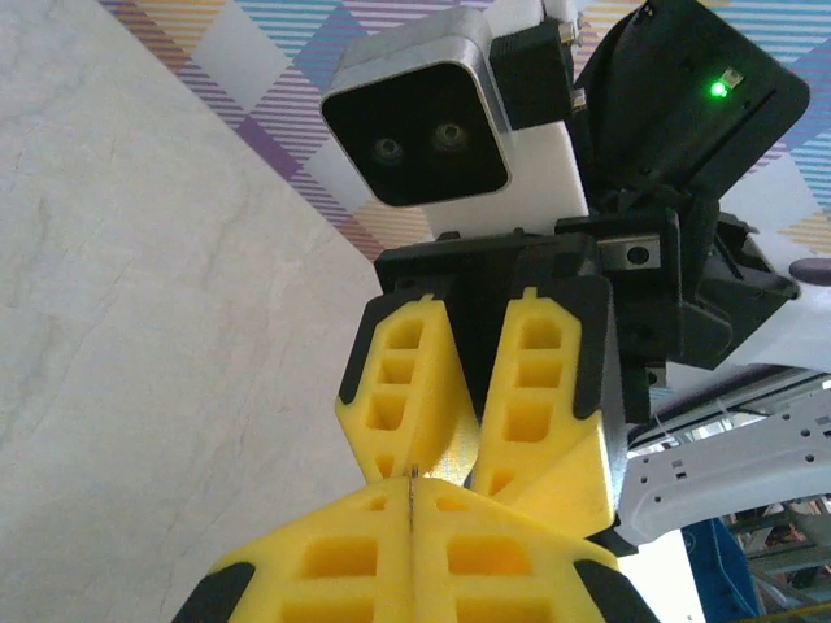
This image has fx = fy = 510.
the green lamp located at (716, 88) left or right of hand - right
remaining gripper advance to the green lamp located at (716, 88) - 118mm
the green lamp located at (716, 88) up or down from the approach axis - up
